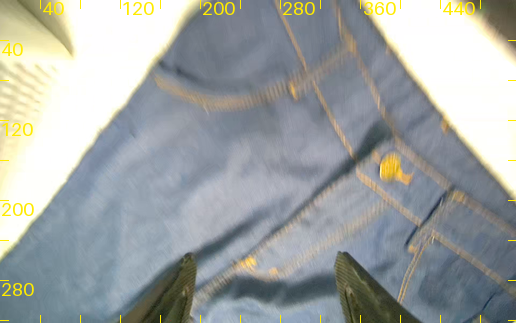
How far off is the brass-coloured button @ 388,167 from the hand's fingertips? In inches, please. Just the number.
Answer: 5.8
